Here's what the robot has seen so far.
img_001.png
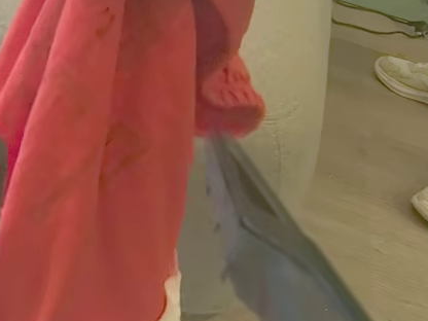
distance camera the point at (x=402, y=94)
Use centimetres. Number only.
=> 128.4
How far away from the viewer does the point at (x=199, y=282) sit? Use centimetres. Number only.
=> 50.8
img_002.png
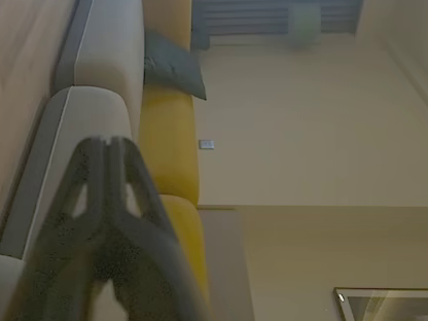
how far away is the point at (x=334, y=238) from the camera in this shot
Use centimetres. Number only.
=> 314.5
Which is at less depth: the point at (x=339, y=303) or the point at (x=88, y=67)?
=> point at (x=88, y=67)
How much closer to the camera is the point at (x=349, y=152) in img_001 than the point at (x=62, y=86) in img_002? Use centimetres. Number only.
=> 96.2
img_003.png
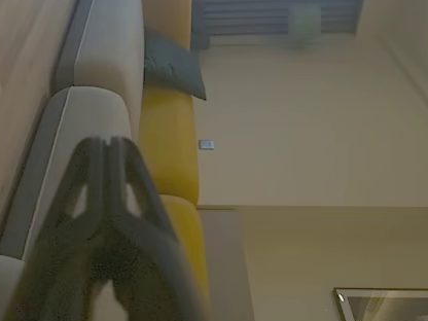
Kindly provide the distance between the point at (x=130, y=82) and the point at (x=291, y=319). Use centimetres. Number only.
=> 149.5
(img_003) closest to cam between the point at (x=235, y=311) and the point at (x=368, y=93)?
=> point at (x=235, y=311)
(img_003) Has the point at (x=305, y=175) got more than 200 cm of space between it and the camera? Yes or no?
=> Yes.
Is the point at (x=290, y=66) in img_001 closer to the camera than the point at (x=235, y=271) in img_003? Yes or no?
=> Yes.
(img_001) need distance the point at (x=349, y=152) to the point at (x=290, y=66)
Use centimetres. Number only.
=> 59.4
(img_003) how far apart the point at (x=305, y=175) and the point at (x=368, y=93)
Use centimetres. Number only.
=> 117.6
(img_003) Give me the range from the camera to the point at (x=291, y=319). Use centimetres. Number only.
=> 279.7
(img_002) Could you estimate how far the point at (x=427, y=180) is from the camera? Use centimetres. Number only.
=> 325.5
